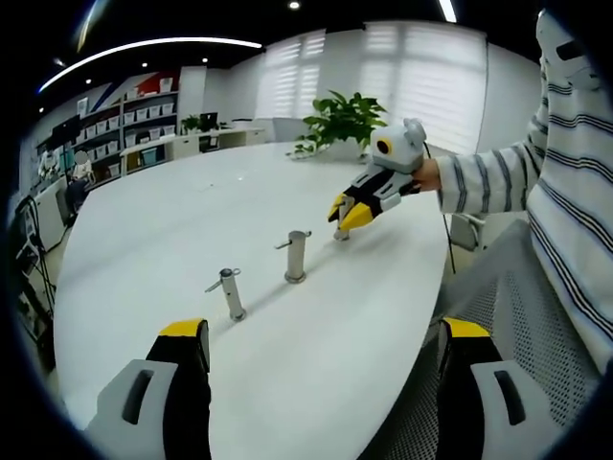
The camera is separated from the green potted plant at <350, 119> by 77.9 cm.
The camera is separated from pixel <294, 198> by 47.3 cm.
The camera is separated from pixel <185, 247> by 27.2 cm.
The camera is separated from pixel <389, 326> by 20.5 cm.
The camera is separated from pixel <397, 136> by 24.4 cm.
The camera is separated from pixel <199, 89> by 345.8 cm.
